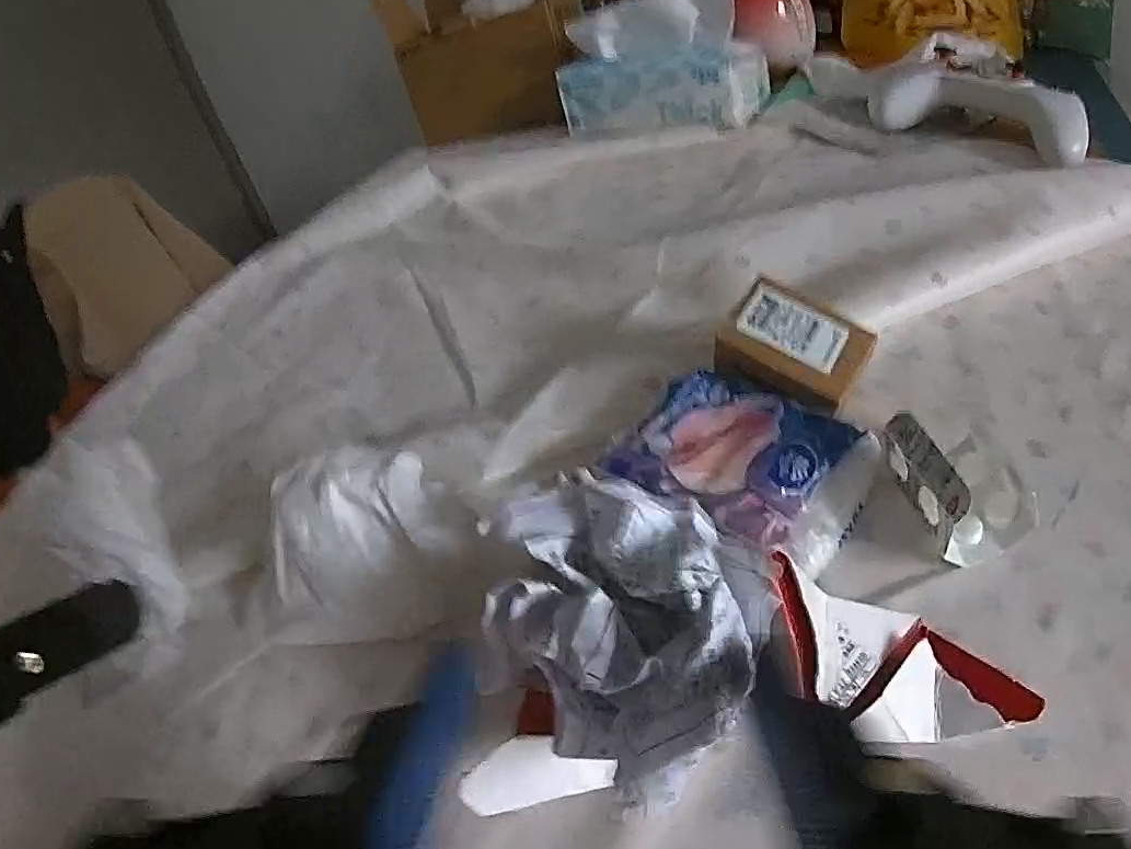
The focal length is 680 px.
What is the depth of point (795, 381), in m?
0.201
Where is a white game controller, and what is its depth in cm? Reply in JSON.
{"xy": [946, 69], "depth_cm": 34.5}
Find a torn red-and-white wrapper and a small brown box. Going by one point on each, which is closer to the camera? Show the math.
Torn red-and-white wrapper: at (904, 683), depth ~ 14.5 cm
Small brown box: at (782, 341), depth ~ 20.4 cm
Comparison: 14.5 < 20.4
Closer: torn red-and-white wrapper
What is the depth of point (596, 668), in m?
0.121
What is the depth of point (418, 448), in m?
0.245
